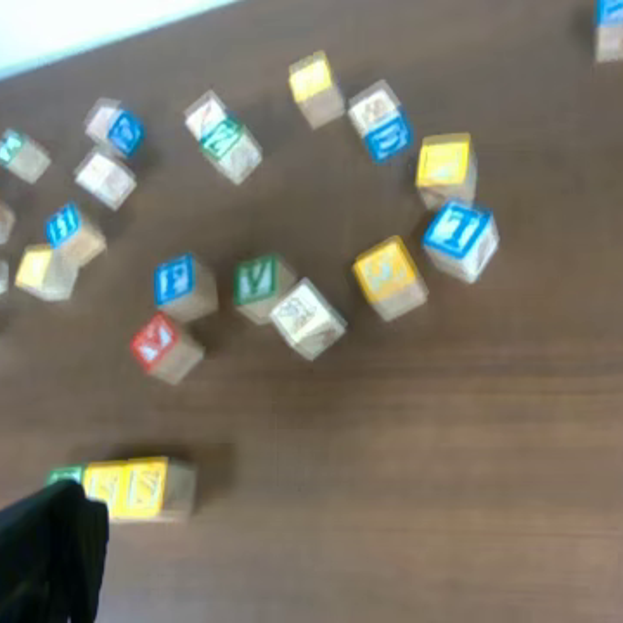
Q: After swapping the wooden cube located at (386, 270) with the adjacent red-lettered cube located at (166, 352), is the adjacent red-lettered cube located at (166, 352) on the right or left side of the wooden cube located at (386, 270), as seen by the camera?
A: right
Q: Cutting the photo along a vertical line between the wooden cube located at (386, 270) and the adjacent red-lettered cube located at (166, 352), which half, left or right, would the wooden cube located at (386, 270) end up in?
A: right
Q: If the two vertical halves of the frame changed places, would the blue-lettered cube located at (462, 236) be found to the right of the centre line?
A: no
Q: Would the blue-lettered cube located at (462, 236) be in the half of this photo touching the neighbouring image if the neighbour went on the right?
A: yes
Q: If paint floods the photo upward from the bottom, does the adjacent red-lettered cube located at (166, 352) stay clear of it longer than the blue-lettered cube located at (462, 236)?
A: no
